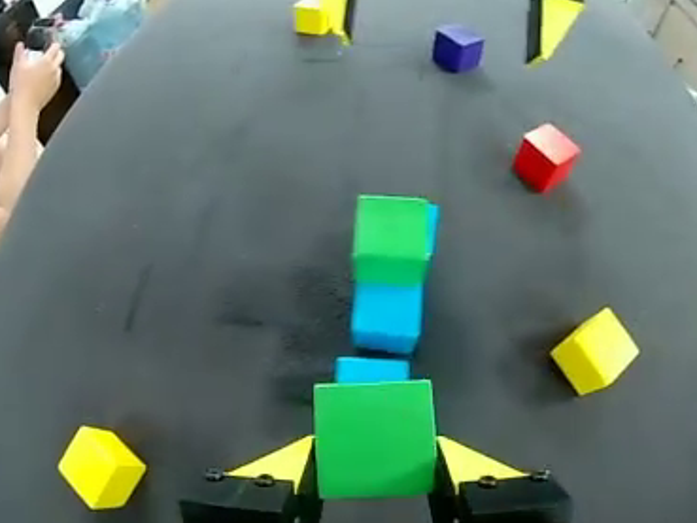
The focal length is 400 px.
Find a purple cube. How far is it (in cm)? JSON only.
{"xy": [456, 46], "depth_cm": 27.6}
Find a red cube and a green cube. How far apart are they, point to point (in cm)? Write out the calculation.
Red cube: at (548, 155), depth: about 22.3 cm
Green cube: at (376, 429), depth: about 9.8 cm
Difference across the image: about 16.2 cm
Depth difference = 22.3 - 9.8 = 12.5 cm
Total distance = sqrt(difference across the image^2 + depth difference^2) = sqrt(16.2^2 + 12.5^2) = 20.5 cm
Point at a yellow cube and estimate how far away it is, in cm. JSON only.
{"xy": [99, 463], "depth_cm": 14.4}
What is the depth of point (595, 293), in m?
0.220
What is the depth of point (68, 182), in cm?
24.8
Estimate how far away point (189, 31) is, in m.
0.336
